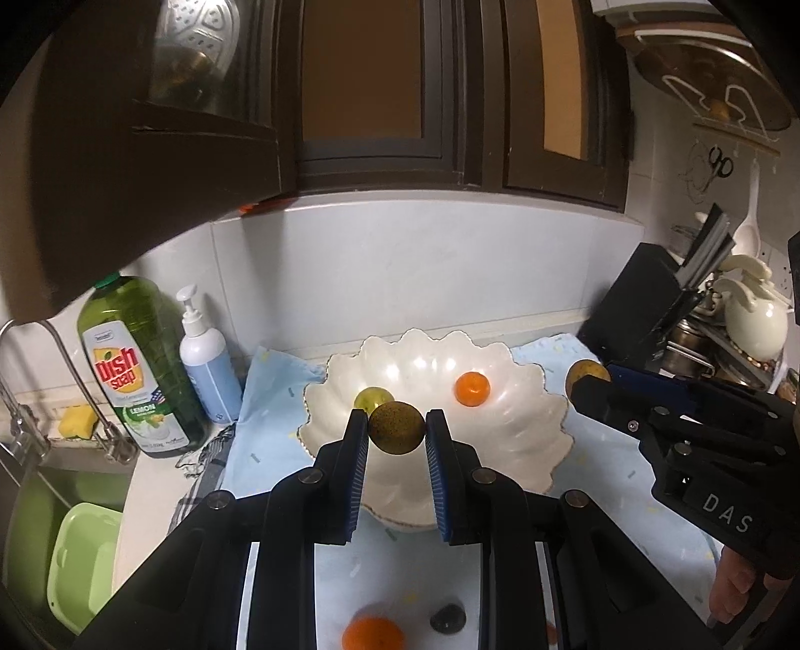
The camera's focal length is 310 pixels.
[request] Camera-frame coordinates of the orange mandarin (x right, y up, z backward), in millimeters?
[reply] 93, -59, -367
